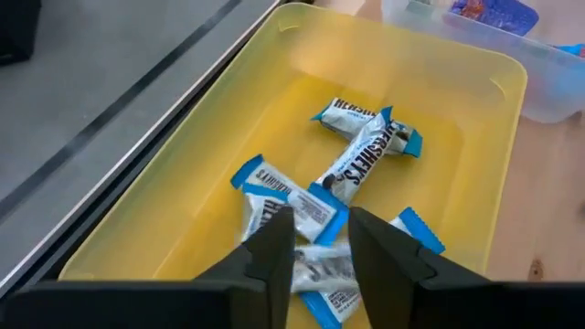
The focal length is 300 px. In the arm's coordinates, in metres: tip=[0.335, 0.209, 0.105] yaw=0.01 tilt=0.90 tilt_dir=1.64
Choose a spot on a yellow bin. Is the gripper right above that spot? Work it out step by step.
Yellow bin: at (219, 174)
Going straight down, the gripper lands at: (323, 273)
Gap right in the picture ≈ -0.080 m
Gap up in the picture ≈ 0.081 m
Picture right, in the arm's axes = (cos(yaw), sin(yaw)) = (cos(0.01), sin(0.01)) = (1.000, 0.010)
Picture up, in the arm's axes = (-sin(yaw), cos(yaw)) = (-0.010, 1.000)
Move = gap right × picture right + gap up × picture up = -0.080 × (1.000, 0.010) + 0.081 × (-0.010, 1.000) = (-0.081, 0.080) m
Target = tip + move = (0.335, 0.209) + (-0.081, 0.080) = (0.254, 0.289) m
Distance to move = √((-0.081)² + 0.080²) = 0.114 m
Lined up (within 0.02 m)? 0.114 ≥ 0.02, so no
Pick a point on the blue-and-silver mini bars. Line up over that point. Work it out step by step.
Blue-and-silver mini bars: at (360, 150)
Going straight down, the gripper lands at: (323, 273)
Gap right in the picture ≈ 0.031 m
Gap up in the picture ≈ 0.082 m
Picture right, in the arm's axes = (cos(yaw), sin(yaw)) = (cos(0.01), sin(0.01)) = (1.000, 0.010)
Picture up, in the arm's axes = (-sin(yaw), cos(yaw)) = (-0.010, 1.000)
Move = gap right × picture right + gap up × picture up = 0.031 × (1.000, 0.010) + 0.082 × (-0.010, 1.000) = (0.030, 0.082) m
Target = tip + move = (0.335, 0.209) + (0.030, 0.082) = (0.365, 0.291) m
Distance to move = √(0.030² + 0.082²) = 0.087 m
Lined up before the move (within 0.02 m)? 0.087 ≥ 0.02, so no
